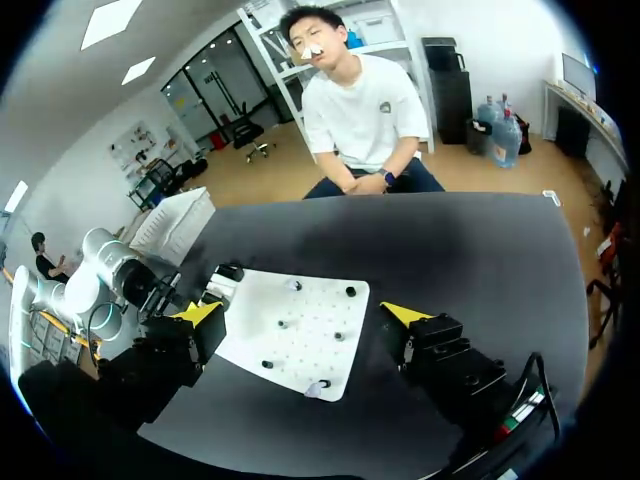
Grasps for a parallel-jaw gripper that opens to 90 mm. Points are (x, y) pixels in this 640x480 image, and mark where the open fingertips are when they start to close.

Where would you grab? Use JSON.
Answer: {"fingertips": [[227, 285], [237, 265]]}

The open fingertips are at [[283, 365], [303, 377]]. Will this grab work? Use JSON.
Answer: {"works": false, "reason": "misses"}

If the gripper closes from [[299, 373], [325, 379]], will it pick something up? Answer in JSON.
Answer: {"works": false, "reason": "slips"}

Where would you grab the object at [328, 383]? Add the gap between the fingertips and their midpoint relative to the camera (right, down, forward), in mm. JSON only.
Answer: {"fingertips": [[308, 382], [335, 394]], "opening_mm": 36, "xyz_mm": [15, 172, 188]}

